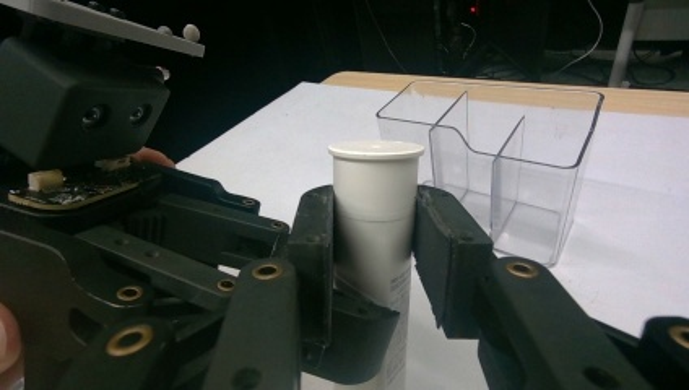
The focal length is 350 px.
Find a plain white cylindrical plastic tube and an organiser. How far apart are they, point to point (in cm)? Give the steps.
Plain white cylindrical plastic tube: pixel (374, 164), depth ≈ 8.5 cm
Organiser: pixel (498, 182), depth ≈ 21.7 cm
Difference in the image plane ≈ 8.7 cm
Depth difference = 21.7 − 8.5 = 13.2 cm
Distance = √(difference in the image plane² + depth difference²) = √(8.7² + 13.2²) = 15.8 cm
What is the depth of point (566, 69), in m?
1.71
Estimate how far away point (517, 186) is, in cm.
21.0
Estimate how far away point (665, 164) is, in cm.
28.6
